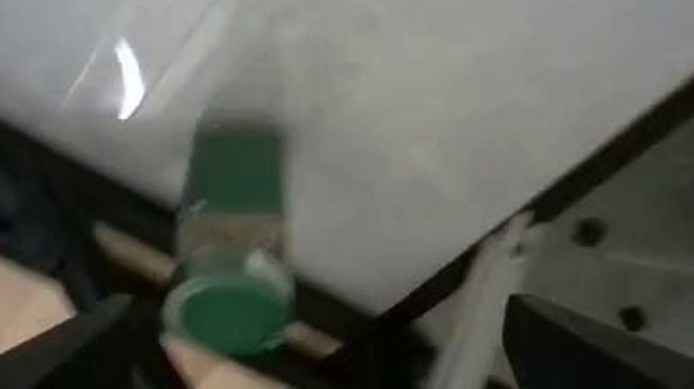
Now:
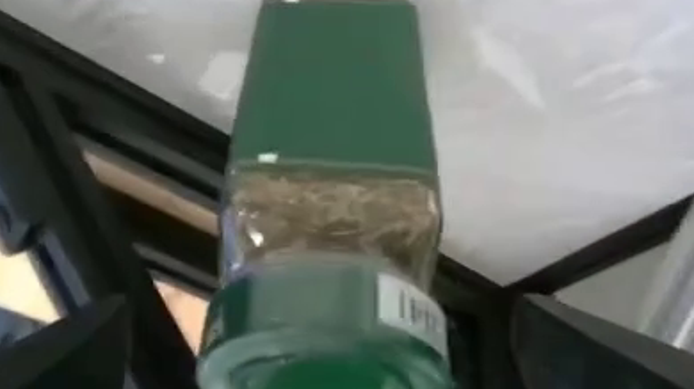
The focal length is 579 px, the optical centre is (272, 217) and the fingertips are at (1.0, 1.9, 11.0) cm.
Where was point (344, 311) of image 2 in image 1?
[235, 268]
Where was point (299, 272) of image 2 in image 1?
[213, 253]
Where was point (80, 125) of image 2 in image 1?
[92, 210]
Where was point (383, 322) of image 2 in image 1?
[250, 278]
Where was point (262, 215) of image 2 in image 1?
[196, 231]
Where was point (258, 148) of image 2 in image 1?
[196, 197]
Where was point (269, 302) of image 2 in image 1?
[198, 267]
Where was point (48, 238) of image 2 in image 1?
[72, 265]
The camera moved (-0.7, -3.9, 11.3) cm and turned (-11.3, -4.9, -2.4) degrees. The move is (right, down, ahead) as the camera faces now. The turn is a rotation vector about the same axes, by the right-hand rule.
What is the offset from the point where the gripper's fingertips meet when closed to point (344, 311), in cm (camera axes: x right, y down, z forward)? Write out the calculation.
Same point in image 1: (235, 268)
Lens distortion: small
Corrected for the turn = (235, 268) rotated by (11.3, 4.9, 2.4) degrees = (285, 153)
Shift in y = 153 - 311 = -158 px
Pixels from centre = 153 - 217 = -64 px
Depth = (focal length × move down - pixels from centre × move ahead) / shift = (579 × (-3.9) - (-64) × 11.3) / (-158) = (-2258.1 - (-723.2)) / (-158) = -1534.9 / (-158) = 9.7 cm
Right of the camera = (x - centre x) × depth / focal length = (344 - 272) × 9.7 / 579 = 1.2 cm
Down from the camera = (y - centre y) × depth / focal length = (311 - 217) × 9.7 / 579 = 1.6 cm
From the fingertips = (right, down, depth) - fingertips = (1.2, 1.6, 9.7) - (1.0, 1.9, 11.0) = (0.2, -0.3, -1.3) cm
Would closing now pinch that exact spot? yes
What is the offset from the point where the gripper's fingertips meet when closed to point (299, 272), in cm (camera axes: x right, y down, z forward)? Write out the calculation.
Same point in image 1: (213, 253)
Lens distortion: small
Corrected for the turn = (213, 253) rotated by (11.3, 4.9, 2.4) degrees = (264, 137)
Shift in y = 137 - 272 = -135 px
Pixels from centre = 137 - 217 = -80 px
Depth = (focal length × move down - pixels from centre × move ahead) / shift = (579 × (-3.9) - (-80) × 11.3) / (-135) = (-2258.1 - (-904)) / (-135) = -1354.1 / (-135) = 10.0 cm
Right of the camera = (x - centre x) × depth / focal length = (299 - 272) × 10.0 / 579 = 0.5 cm
Down from the camera = (y - centre y) × depth / focal length = (272 - 217) × 10.0 / 579 = 0.9 cm
From the fingertips = (right, down, depth) - fingertips = (0.5, 0.9, 10.0) - (1.0, 1.9, 11.0) = (-0.5, -1.0, -1.0) cm
Would closing now pinch that exact spot? maybe
